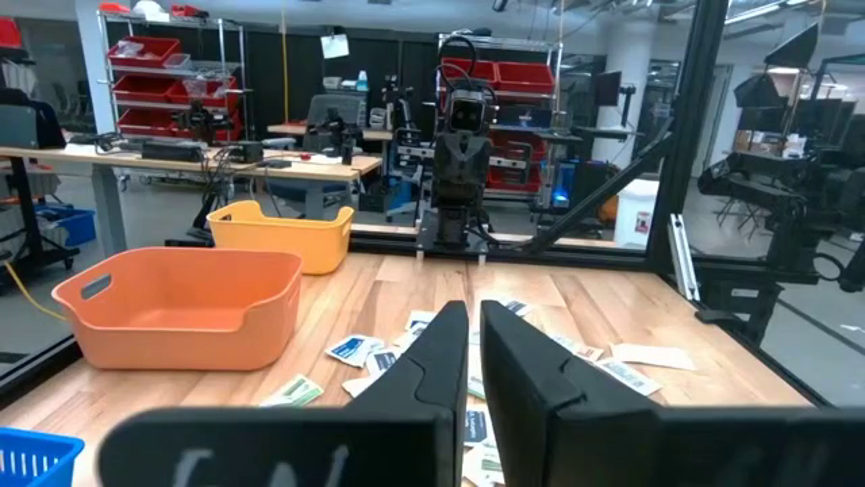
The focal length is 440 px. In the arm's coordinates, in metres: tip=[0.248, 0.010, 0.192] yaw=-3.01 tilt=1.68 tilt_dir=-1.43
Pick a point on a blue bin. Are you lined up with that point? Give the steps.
Blue bin: at (37, 453)
Going straight down, the gripper lands: below the image
Offset right in the image ≈ -0.234 m
Offset up in the image ≈ 0.115 m
Image right, in the arm's axes = (cos(yaw), sin(yaw)) = (cos(-3.01), sin(-3.01)) = (-0.991, -0.131)
Image up, in the arm's axes = (-sin(yaw), cos(yaw)) = (0.131, -0.991)
Move = offset right · image right + offset up · image up = -0.234 · (-0.991, -0.131) + 0.115 · (0.131, -0.991) = (0.247, -0.083) m
New position = tip + move = (0.248, 0.010) + (0.247, -0.083) = (0.495, -0.073) m
Distance to move = √(0.247² + (-0.083)²) = 0.261 m
Lined up (within 0.02 m)? 0.261 ≥ 0.02, so no
